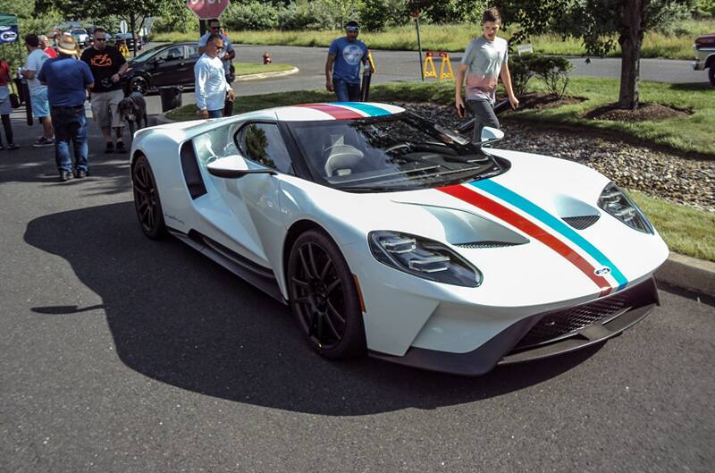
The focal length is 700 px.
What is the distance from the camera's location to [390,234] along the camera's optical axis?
3.55 metres

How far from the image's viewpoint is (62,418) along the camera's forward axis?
346 centimetres

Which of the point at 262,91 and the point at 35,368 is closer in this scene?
the point at 35,368

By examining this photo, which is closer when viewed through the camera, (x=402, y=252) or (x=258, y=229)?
(x=402, y=252)

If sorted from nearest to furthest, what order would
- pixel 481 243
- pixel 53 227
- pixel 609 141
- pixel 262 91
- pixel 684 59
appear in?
pixel 481 243 < pixel 53 227 < pixel 609 141 < pixel 262 91 < pixel 684 59

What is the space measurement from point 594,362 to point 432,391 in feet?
3.07

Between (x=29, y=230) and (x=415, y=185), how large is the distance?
14.9 feet

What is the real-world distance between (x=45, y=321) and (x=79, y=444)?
1.75m

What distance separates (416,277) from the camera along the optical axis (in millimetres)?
3346

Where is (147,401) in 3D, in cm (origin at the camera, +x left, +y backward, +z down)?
(108, -361, 84)

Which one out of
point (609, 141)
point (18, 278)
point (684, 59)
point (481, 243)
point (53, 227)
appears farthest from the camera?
point (684, 59)

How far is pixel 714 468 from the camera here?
2.87m

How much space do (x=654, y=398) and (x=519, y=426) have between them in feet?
2.48

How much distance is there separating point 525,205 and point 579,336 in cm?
82

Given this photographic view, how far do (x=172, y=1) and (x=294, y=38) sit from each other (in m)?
21.4

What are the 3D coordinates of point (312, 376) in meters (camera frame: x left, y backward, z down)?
(0.24, -3.81, 0.76)

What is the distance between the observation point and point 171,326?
4.56 metres

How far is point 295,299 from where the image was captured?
4.19 metres

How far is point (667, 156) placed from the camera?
8.48m

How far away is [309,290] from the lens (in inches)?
158

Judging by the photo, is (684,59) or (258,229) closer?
(258,229)

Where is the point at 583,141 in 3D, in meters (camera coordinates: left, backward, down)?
(-3.03, -9.44, -1.27)

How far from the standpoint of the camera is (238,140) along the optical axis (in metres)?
5.23
